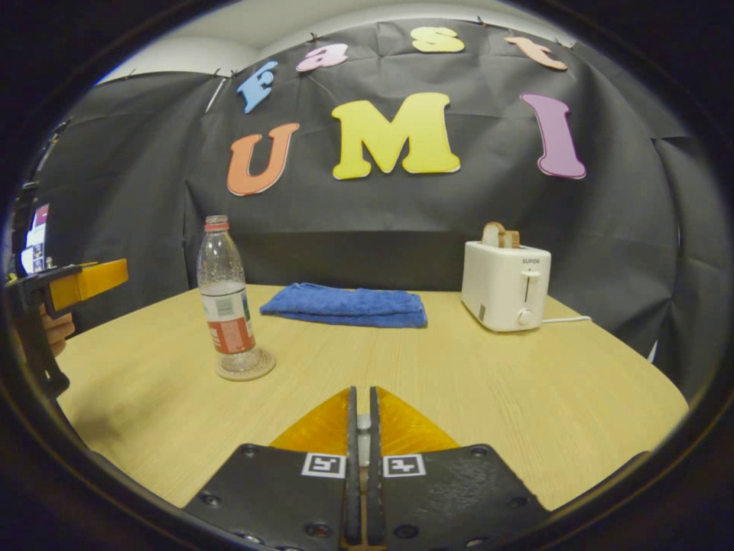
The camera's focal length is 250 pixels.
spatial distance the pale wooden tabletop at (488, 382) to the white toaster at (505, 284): 20.9 centimetres.
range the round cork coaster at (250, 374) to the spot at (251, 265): 71.1 centimetres.
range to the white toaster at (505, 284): 39.4 centimetres.
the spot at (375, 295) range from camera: 59.6 centimetres.
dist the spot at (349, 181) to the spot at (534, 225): 54.3 centimetres.
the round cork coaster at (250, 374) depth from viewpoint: 27.8 centimetres.
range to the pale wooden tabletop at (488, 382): 26.2 centimetres.
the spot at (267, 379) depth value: 27.6 centimetres.
